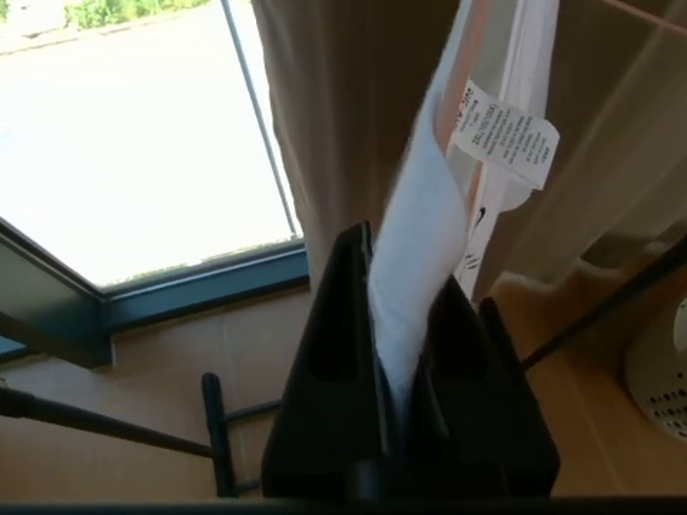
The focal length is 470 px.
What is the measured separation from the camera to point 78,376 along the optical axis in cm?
122.6

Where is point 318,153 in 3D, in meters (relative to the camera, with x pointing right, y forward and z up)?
(-0.028, 0.536, 0.118)

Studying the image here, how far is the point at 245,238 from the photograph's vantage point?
4.234 ft

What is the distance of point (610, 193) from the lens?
0.877m

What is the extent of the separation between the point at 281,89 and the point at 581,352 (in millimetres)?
1089

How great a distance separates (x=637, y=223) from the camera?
1.046 metres

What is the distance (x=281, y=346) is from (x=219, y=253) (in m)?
0.312

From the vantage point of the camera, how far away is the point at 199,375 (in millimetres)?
1218

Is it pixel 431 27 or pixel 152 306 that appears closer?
pixel 431 27

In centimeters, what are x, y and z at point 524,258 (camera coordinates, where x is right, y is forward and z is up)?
(47.1, 121.6, -0.2)

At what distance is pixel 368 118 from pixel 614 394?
1020 mm

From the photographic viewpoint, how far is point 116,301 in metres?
1.289

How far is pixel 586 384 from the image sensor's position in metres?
1.168

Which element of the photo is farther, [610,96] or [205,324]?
[205,324]

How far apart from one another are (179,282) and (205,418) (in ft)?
1.247

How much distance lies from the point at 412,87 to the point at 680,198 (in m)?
0.749

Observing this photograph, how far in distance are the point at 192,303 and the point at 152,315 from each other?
0.361ft

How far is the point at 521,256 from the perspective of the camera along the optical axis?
1.218m

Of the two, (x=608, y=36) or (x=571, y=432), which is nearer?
(x=608, y=36)

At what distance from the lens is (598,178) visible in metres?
0.854

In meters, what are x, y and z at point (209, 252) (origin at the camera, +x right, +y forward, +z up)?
(-0.366, 1.298, 0.013)
